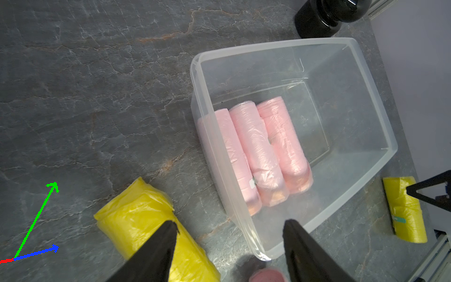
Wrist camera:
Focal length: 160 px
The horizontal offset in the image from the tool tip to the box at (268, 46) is 49 mm right.
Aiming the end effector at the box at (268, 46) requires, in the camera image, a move up.
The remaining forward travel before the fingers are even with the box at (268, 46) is 149 mm.
